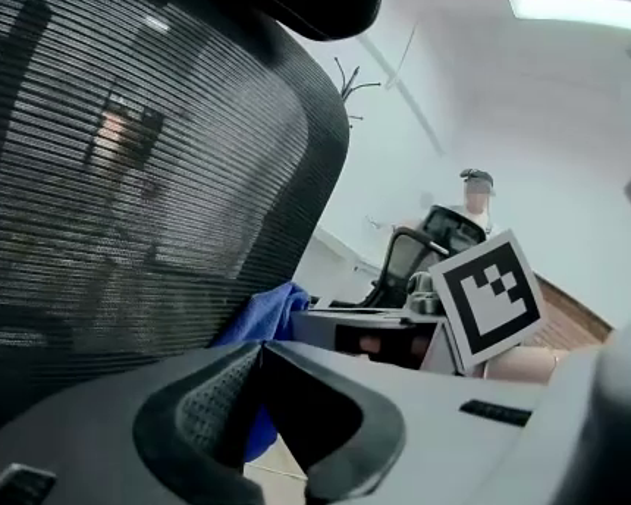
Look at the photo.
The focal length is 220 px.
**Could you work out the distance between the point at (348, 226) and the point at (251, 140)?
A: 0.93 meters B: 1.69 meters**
B

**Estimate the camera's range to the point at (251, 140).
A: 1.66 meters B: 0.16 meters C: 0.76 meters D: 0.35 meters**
B

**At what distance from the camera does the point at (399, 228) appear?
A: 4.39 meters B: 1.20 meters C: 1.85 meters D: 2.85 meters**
B

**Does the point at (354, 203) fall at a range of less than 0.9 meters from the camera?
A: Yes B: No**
B

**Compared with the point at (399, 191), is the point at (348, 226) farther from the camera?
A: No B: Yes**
A

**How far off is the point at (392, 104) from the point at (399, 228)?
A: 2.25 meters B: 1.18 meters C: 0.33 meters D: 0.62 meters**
B

